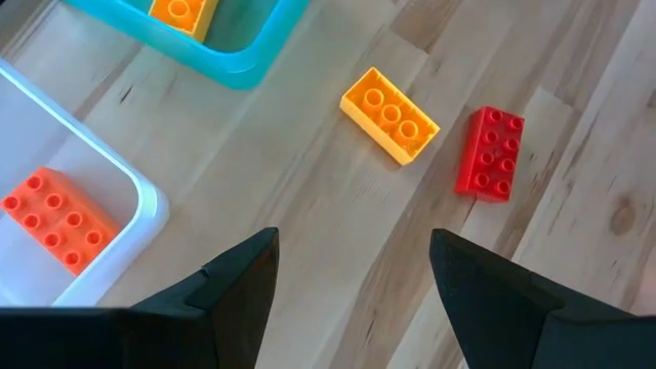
Q: How far do you reckon the orange-red block at column 56, row 217 is from the red block at column 490, row 154?
A: 28.1 centimeters
Q: Please tell me how long the red block at column 490, row 154 is.
A: 6.5 centimeters
